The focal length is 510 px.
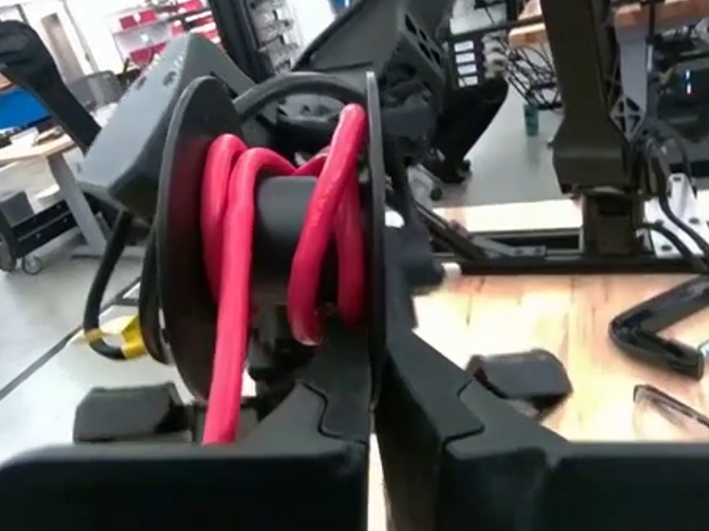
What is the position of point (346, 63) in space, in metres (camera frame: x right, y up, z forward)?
(-0.005, 0.106, 0.265)

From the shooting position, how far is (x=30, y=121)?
2.94 meters

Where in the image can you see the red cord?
(310,256)

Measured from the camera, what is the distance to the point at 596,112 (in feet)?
1.49

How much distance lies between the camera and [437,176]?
108.28 inches

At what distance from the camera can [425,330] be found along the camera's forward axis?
0.54 metres

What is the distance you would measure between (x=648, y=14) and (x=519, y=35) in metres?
0.38

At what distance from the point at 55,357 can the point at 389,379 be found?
2556 millimetres

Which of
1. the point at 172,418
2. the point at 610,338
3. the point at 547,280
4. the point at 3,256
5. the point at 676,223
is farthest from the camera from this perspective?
the point at 3,256

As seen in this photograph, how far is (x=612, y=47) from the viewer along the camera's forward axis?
0.44 m

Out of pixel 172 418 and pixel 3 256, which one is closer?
pixel 172 418

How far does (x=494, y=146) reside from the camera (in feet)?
10.28

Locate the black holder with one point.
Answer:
[183,212]

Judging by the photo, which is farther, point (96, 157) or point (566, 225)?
point (566, 225)

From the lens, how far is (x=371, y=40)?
261 mm

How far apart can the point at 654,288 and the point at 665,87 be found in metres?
2.09

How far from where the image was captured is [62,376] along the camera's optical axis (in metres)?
2.06

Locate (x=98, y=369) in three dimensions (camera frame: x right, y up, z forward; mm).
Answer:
(-1066, -434, 2040)

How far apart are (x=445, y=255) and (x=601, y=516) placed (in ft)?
1.94
